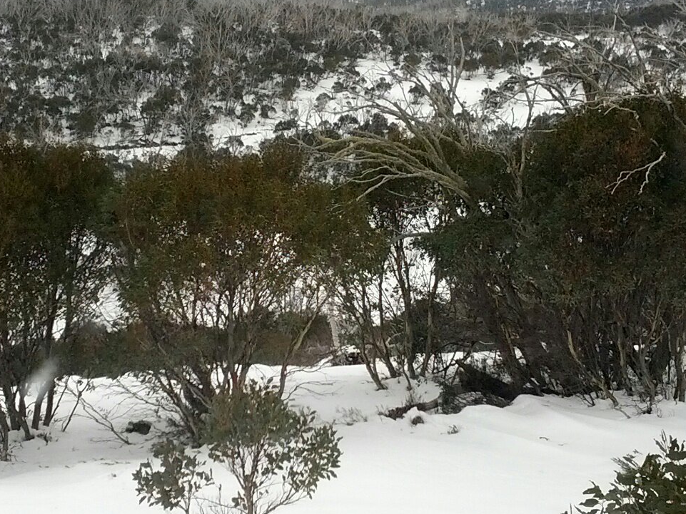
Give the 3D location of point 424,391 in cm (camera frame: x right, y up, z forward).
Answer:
(101, -168, 1197)

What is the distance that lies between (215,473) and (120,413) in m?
5.44

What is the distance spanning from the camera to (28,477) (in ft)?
29.6

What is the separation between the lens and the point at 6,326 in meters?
10.7

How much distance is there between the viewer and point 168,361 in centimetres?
1015

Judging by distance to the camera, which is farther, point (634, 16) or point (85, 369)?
point (634, 16)

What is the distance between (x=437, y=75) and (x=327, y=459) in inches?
1138

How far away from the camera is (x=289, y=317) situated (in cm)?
1054

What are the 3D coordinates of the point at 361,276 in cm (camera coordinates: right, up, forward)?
(21, -23, 1103)

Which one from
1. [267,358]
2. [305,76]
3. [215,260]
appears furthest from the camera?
[305,76]

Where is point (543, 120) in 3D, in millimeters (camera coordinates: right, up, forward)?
(2990, 2058, 14201)

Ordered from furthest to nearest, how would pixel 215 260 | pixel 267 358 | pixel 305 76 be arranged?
pixel 305 76, pixel 267 358, pixel 215 260

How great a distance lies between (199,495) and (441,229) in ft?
16.7

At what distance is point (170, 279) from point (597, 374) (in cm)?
497

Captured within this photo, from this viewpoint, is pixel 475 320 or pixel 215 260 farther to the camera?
pixel 475 320

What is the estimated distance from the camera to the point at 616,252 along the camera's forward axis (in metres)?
10.1

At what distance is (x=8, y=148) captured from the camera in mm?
11474

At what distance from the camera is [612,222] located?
993 cm

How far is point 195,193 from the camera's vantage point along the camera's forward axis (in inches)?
389

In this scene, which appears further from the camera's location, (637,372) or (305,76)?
(305,76)

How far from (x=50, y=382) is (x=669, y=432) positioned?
7.26 meters

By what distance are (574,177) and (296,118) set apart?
23451mm

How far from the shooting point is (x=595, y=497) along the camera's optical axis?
2817 millimetres
